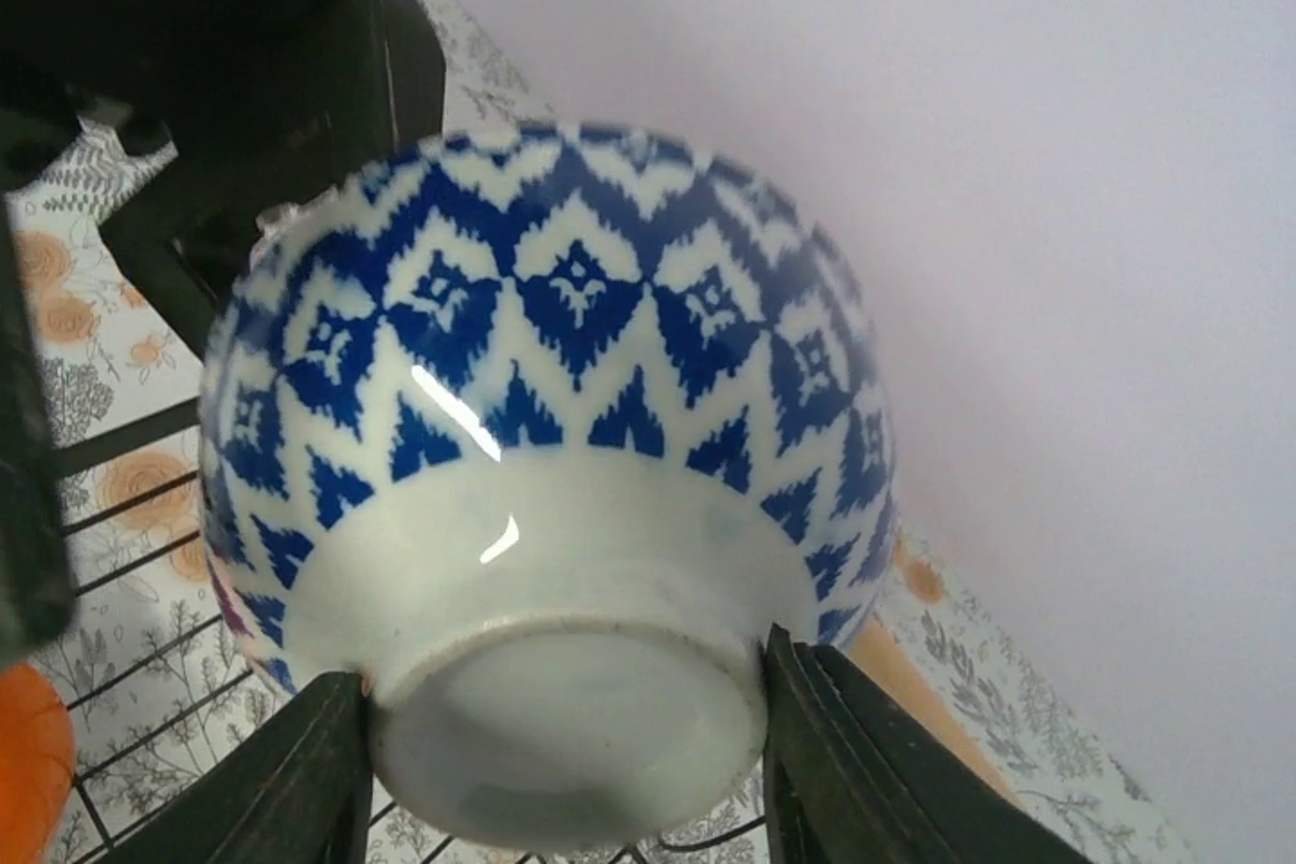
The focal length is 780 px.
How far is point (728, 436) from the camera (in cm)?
9.8
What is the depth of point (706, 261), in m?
0.10
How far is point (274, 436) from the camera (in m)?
0.10
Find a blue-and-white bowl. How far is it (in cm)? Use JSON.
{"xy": [546, 360], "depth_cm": 9.3}
